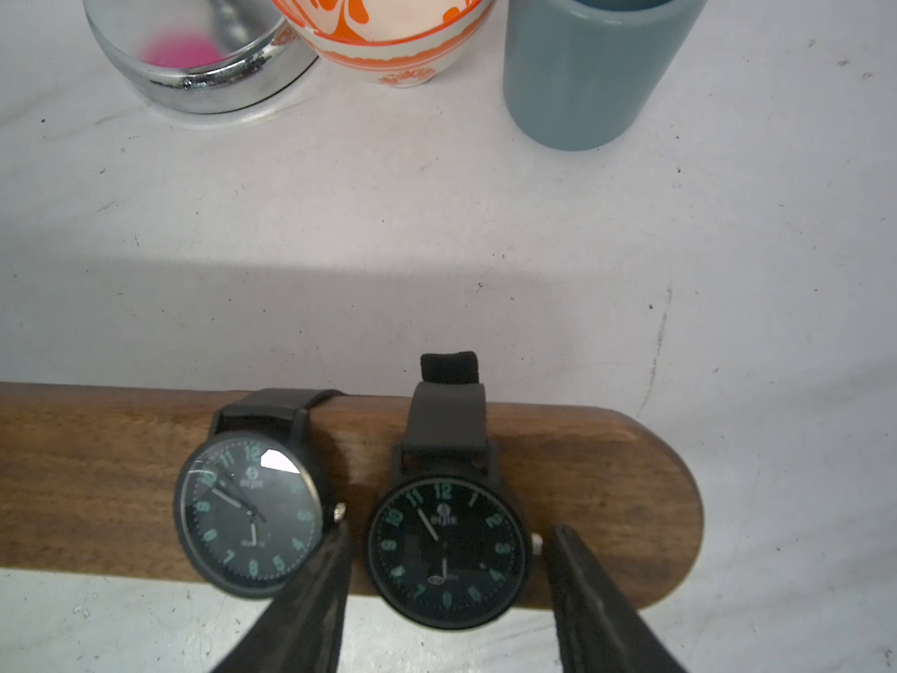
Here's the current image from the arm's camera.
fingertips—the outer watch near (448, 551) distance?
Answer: 0.6 cm
